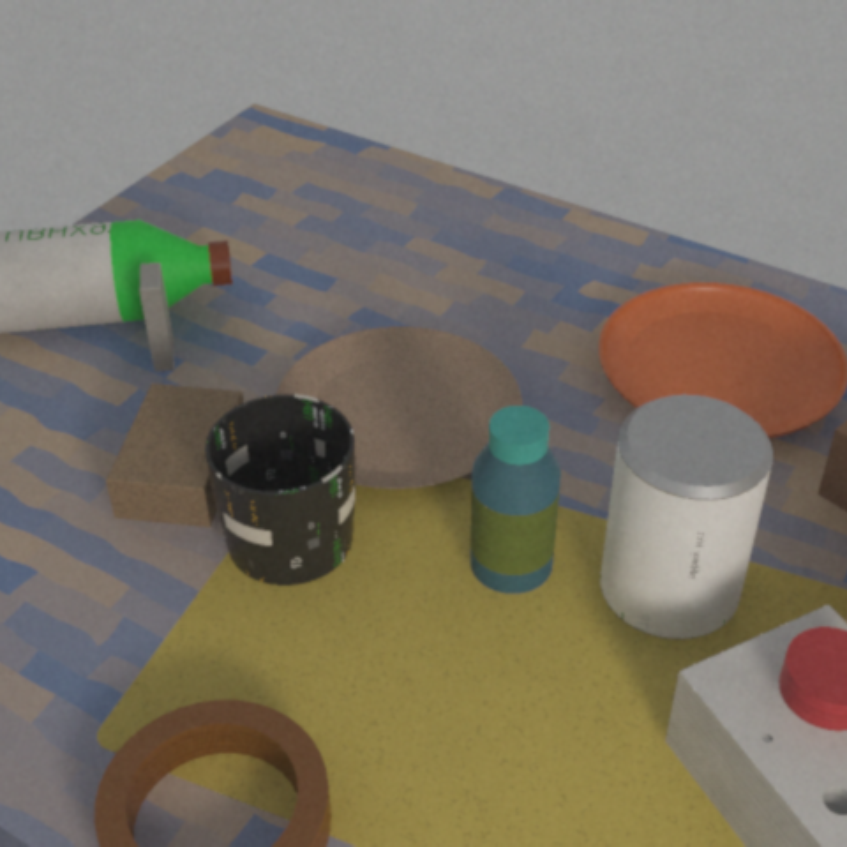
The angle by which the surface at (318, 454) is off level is 87°.
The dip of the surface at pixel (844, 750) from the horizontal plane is 0°.
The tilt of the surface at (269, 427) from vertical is 2°.
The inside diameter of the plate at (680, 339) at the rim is 15.2 cm.
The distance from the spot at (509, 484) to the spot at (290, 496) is 11.0 cm.
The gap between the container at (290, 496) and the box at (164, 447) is 0.9 cm.
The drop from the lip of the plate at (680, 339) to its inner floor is 1.2 cm.
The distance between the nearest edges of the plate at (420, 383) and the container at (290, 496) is 0.8 cm.
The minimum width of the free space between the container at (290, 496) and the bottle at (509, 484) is 6.3 cm.
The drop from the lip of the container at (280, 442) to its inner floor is 6.5 cm.
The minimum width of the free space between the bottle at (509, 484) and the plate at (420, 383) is 4.0 cm.
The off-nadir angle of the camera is 48°.
